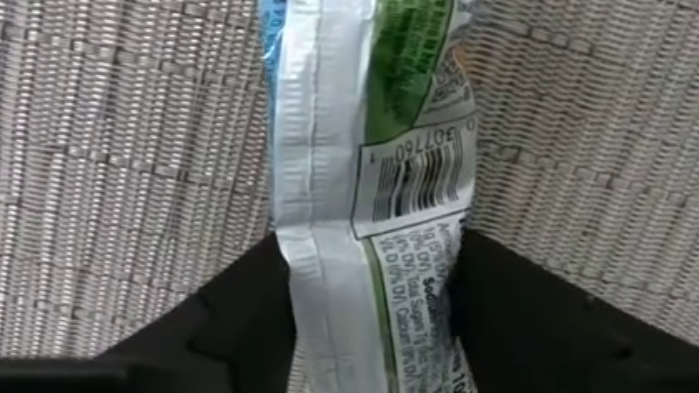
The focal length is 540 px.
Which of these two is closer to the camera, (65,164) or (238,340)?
(238,340)

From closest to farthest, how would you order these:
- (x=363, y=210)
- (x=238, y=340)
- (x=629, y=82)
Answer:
1. (x=238, y=340)
2. (x=363, y=210)
3. (x=629, y=82)

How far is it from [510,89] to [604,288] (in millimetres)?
53

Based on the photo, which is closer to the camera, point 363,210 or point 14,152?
point 363,210

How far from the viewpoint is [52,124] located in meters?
0.107

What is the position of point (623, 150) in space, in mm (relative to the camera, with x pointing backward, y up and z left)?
(-113, 10, -57)

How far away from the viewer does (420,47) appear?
0.260ft

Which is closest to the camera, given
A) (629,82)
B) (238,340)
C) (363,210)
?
(238,340)

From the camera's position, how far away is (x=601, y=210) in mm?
117

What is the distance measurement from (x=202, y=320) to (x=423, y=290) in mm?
39

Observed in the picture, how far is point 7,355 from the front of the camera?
4.88 inches

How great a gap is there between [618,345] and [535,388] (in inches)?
0.57

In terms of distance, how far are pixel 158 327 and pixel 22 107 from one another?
68 millimetres

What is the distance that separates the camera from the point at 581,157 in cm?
11.3

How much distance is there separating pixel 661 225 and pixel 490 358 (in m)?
0.059

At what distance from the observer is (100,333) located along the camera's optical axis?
124 mm

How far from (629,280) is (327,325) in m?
0.075

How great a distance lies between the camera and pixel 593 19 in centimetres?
10.3

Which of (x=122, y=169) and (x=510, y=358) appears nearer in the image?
(x=510, y=358)

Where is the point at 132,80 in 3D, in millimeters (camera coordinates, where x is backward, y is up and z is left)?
(-105, 23, 44)

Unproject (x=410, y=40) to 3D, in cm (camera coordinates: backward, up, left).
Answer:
(-7.9, 2.3, -0.9)

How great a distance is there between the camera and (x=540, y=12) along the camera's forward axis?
4.01 inches

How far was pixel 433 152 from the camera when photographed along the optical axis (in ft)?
0.292
